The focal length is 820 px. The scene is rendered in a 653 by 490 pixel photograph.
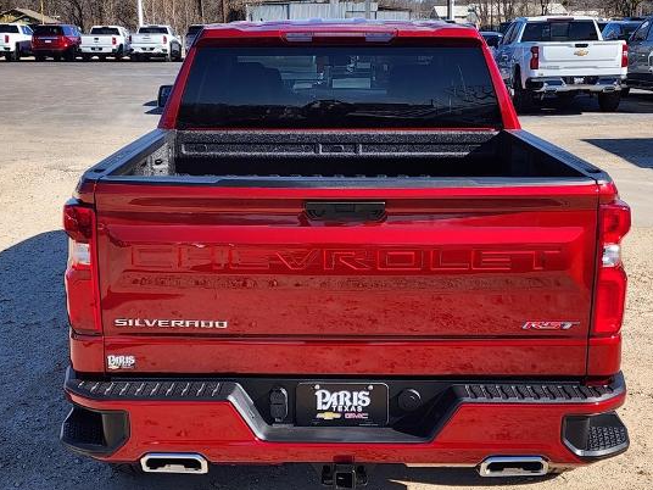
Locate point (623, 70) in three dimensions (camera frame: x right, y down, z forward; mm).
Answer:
(6432, -3791, 17627)

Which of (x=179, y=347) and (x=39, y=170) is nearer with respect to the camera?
(x=179, y=347)

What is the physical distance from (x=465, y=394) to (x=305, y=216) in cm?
82

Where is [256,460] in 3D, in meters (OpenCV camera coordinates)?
(-0.24, 0.75, 2.86)

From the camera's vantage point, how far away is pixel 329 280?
108 inches

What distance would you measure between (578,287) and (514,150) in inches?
59.1

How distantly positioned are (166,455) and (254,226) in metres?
0.87

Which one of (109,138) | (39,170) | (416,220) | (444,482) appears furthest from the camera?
(109,138)

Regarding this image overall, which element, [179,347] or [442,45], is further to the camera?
[442,45]

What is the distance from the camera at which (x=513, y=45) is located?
18.5 metres

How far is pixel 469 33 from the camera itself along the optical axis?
4155 mm

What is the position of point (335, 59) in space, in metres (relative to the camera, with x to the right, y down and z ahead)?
(0.05, -0.99, 4.35)

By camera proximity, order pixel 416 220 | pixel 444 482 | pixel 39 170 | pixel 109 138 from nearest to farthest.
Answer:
pixel 416 220
pixel 444 482
pixel 39 170
pixel 109 138

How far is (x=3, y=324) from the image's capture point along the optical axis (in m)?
5.71

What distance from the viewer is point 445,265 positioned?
2.72m

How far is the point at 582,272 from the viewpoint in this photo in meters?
2.73

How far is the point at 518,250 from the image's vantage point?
2694 millimetres

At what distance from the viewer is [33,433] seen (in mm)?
4216

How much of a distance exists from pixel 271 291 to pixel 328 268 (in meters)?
0.21

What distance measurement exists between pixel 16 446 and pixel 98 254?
1817 millimetres

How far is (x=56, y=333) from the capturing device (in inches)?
218

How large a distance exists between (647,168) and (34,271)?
28.0 feet

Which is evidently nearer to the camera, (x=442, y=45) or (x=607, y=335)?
(x=607, y=335)
